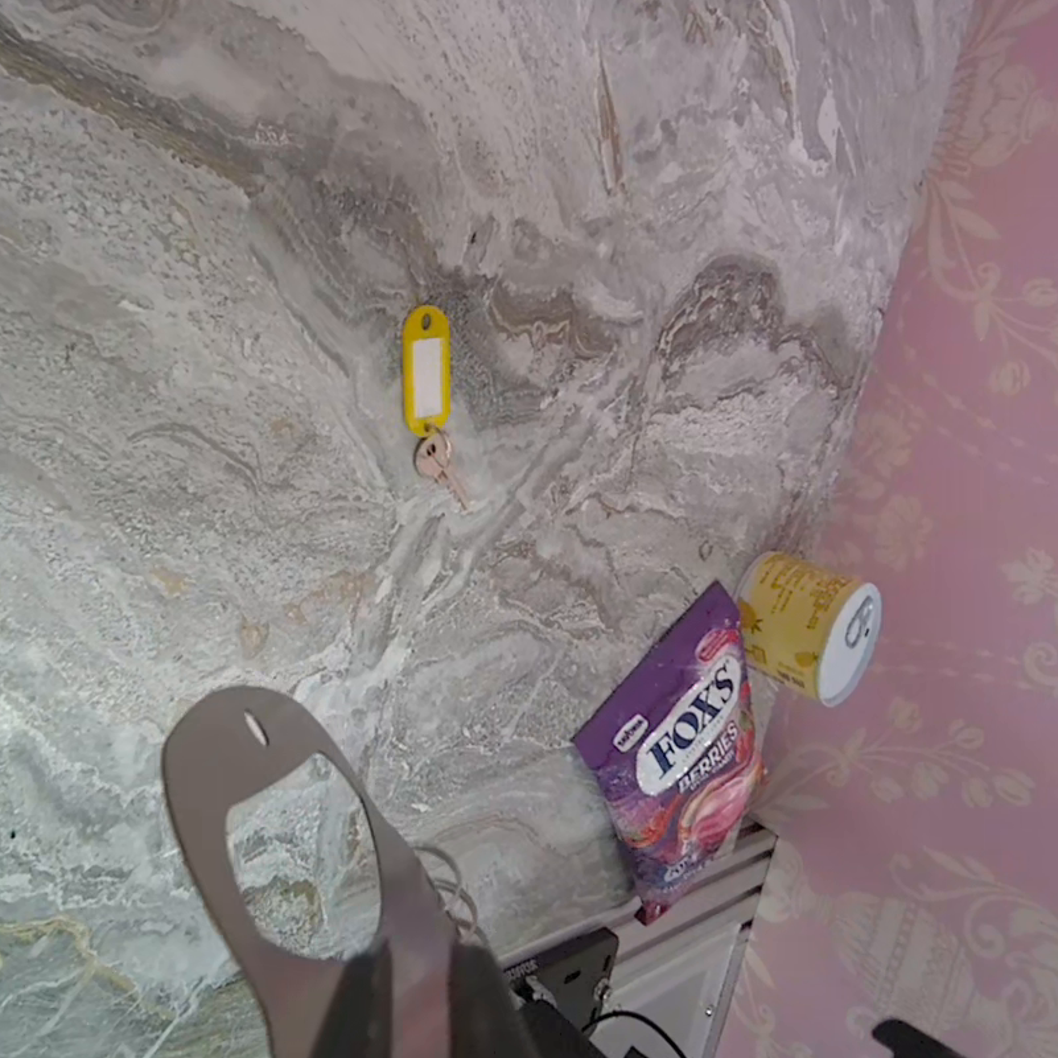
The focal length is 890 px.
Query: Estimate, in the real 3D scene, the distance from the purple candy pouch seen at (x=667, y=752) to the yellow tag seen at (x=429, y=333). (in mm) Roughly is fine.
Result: 291
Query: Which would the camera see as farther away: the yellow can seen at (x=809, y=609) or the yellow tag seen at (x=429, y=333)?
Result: yellow can
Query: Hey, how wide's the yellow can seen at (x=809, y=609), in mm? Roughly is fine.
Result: 86
